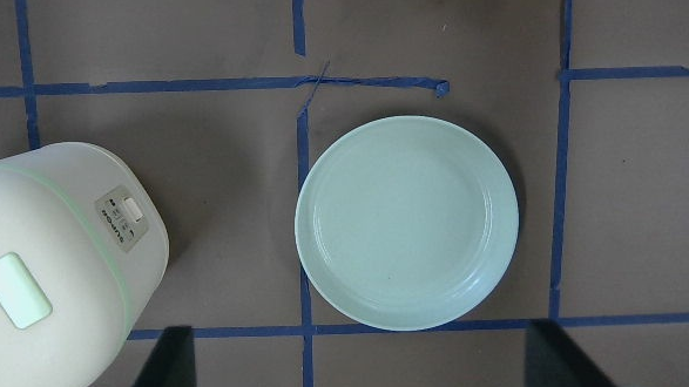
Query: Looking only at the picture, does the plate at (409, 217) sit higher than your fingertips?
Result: Yes.
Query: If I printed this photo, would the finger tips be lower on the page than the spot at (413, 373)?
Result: No.
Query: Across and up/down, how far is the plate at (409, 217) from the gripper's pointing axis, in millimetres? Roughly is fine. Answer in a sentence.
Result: Aligning the claw with the plate at (409, 217) in the gripper frame takes 73 millimetres right and 53 millimetres down.
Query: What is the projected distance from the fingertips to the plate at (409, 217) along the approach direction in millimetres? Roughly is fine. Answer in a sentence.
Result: Counting only the direction the gripper points, the plate is ahead of the jaw tips by 339 millimetres.
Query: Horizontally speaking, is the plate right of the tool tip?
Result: Yes.
